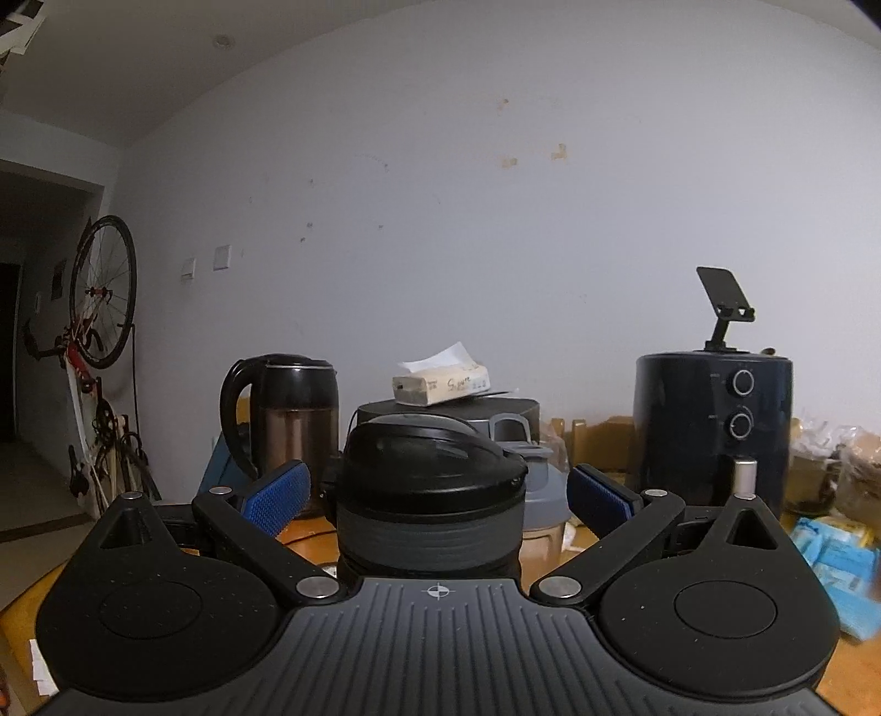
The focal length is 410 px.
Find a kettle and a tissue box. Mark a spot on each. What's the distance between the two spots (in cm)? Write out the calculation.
Kettle: at (287, 413), depth ≈ 61.2 cm
Tissue box: at (441, 383), depth ≈ 55.9 cm
Difference in the image plane ≈ 24.8 cm
Depth difference = 61.2 - 55.9 = 5.3 cm
Distance = √(difference in the image plane² + depth difference²) = √(24.8² + 5.3²) = 25.4 cm
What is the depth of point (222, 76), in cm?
135.3
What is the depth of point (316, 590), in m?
0.061
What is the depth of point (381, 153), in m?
1.096
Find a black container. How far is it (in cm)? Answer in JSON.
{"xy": [430, 496], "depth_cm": 10.2}
